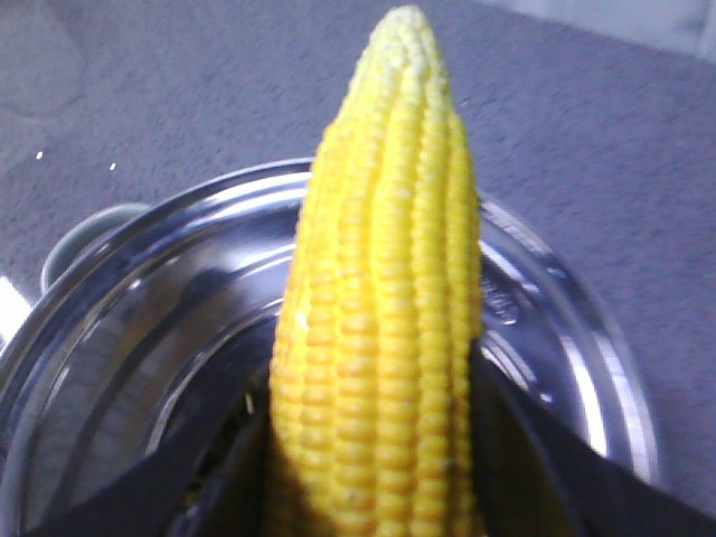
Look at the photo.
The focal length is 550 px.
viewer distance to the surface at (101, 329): 25 centimetres
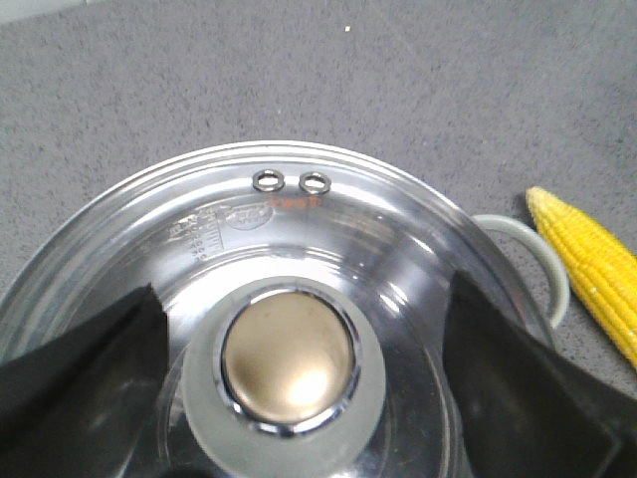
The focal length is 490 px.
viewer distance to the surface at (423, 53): 51 centimetres
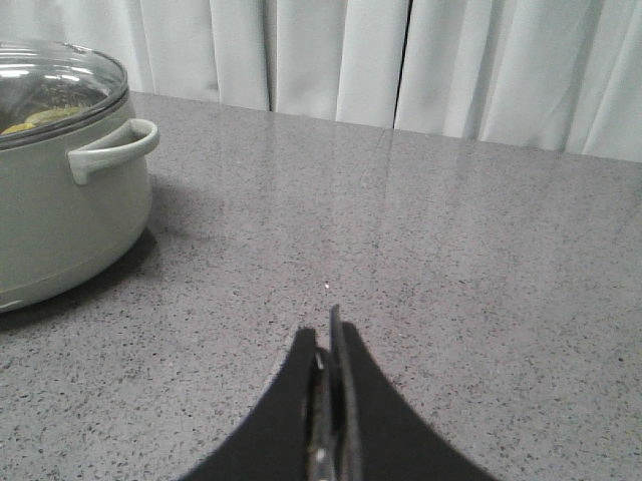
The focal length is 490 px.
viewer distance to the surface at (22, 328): 36 centimetres
